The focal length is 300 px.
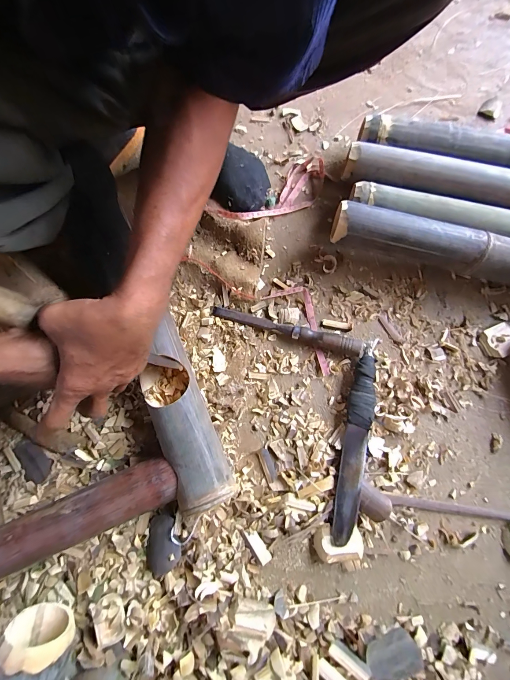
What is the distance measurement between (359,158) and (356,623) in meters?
0.659

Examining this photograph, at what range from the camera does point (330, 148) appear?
0.552 metres

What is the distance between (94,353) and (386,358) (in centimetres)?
40.0

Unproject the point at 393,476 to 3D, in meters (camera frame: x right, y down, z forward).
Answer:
(0.196, 0.193, 0.419)

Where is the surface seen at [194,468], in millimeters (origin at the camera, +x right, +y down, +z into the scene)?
(-75, 159, 364)

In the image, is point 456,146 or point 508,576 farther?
point 456,146

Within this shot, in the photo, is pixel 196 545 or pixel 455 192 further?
pixel 455 192

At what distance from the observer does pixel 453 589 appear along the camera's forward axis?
1.266 ft

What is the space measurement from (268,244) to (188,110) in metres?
0.278

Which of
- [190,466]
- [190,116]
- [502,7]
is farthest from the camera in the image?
[502,7]

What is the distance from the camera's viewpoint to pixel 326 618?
38.2cm

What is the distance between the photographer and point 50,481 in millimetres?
428

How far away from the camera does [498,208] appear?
446 millimetres

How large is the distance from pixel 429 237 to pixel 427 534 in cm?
40.8

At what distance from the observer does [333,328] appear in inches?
18.85

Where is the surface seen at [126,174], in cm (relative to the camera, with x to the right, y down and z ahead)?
(-24.5, -31.5, 56.3)

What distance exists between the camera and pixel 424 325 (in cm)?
47.0

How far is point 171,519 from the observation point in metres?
0.401

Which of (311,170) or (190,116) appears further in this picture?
(311,170)

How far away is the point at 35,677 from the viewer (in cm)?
26.6

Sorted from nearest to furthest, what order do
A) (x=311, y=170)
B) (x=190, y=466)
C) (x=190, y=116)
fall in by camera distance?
(x=190, y=116) → (x=190, y=466) → (x=311, y=170)

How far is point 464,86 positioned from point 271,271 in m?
0.538

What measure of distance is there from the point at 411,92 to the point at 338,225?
402mm
